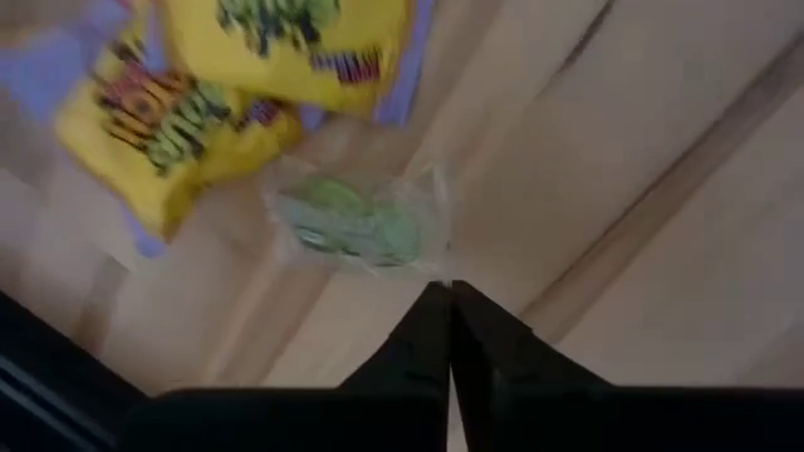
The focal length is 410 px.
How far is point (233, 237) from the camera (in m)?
0.139
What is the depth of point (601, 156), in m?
0.107
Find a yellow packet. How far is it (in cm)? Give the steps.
Pixel: (303, 50)
Edges: (179, 58), (398, 58)
Size in pixels = 398 - 179 = 219 px
Real size ~ 6.2 cm
Depth = focal length * real size / size in pixels = 410 * 6.2 / 219 = 11.6 cm
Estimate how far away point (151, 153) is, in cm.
11.9
